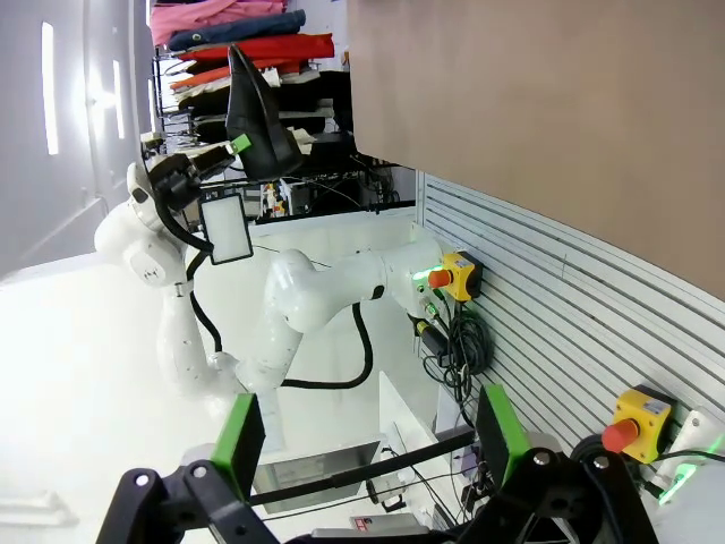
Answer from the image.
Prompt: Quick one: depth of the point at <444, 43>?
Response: roughly 54.0 cm

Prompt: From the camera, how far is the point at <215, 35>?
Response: roughly 168.6 cm

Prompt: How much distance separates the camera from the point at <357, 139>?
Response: roughly 98.7 cm

